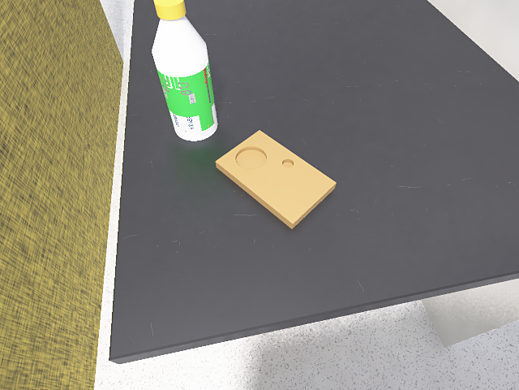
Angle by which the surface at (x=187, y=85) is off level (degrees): 90 degrees
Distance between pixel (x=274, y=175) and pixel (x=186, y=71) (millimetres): 156 mm
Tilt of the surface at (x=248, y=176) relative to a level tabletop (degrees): 0 degrees
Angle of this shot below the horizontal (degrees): 55 degrees
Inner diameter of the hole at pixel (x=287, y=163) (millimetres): 15 mm
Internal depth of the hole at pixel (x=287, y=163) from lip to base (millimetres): 7 mm
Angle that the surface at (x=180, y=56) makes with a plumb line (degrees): 28 degrees
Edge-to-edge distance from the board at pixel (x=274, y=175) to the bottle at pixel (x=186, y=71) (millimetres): 50 mm
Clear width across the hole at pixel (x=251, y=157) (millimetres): 40 mm
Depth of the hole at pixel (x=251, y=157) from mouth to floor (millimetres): 6 mm
